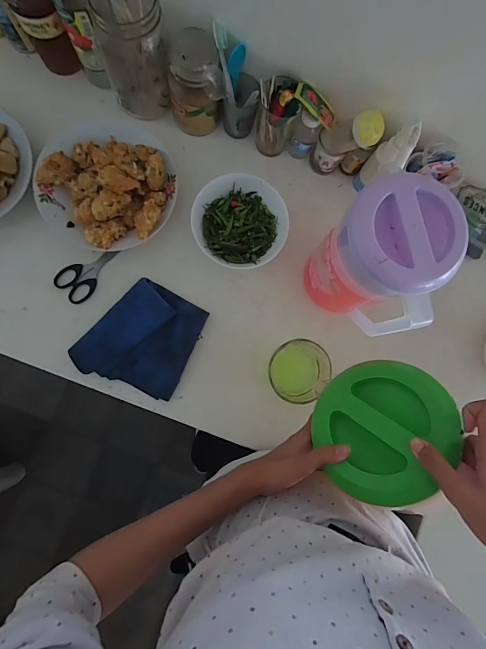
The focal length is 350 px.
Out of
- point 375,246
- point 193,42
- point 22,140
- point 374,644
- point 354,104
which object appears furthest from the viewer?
point 354,104

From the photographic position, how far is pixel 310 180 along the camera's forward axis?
0.595m

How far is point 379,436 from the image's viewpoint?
331 mm

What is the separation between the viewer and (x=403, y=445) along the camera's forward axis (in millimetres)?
315

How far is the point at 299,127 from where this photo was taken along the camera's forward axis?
0.534 m

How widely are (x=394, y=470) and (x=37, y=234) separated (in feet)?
1.825

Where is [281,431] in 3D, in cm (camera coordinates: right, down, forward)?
(5.9, 16.2, 52.9)

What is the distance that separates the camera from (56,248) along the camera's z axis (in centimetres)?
52.3

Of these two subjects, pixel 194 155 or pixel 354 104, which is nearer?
pixel 194 155

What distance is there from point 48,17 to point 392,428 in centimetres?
66.9

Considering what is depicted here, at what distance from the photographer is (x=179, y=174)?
53.4 centimetres

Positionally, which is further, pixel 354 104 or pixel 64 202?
pixel 354 104

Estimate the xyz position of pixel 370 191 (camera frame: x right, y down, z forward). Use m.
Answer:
(0.132, -0.138, 0.362)

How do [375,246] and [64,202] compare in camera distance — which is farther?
[64,202]

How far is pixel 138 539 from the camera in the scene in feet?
1.101

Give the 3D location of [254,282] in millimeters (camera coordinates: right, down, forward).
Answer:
(19, -67, 561)

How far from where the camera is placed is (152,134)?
561 mm

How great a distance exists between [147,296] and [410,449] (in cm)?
39.7

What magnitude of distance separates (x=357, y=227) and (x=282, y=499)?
0.295 meters

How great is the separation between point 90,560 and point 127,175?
1.523 feet

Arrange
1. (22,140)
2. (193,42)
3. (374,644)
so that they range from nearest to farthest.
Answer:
(374,644) → (193,42) → (22,140)

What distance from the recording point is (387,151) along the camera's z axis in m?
0.494

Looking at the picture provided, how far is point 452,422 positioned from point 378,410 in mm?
63
